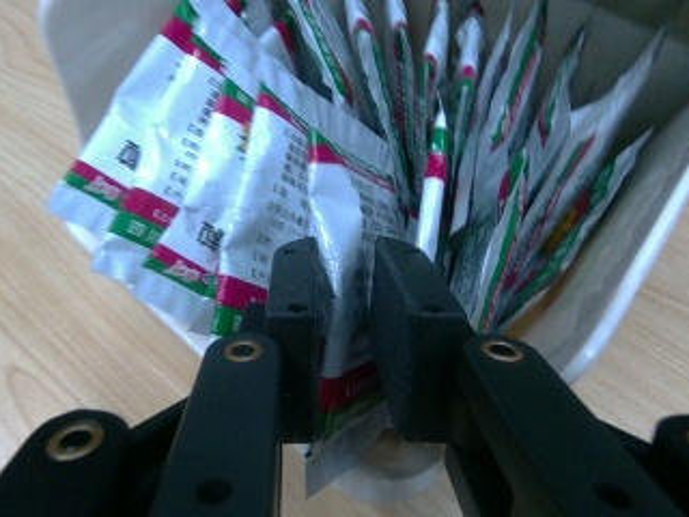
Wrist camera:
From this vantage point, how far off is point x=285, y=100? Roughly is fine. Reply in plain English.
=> It's roughly 12 centimetres from the lens.
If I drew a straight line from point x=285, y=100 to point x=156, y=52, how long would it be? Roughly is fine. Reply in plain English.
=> Approximately 4 centimetres.
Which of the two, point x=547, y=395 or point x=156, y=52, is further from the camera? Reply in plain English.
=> Point x=156, y=52 sits farther back.
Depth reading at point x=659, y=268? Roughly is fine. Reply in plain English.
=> Looks like 23 centimetres.
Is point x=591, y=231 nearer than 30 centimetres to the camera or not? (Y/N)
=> Y
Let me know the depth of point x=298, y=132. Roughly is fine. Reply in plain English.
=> The camera is 12 centimetres from point x=298, y=132.
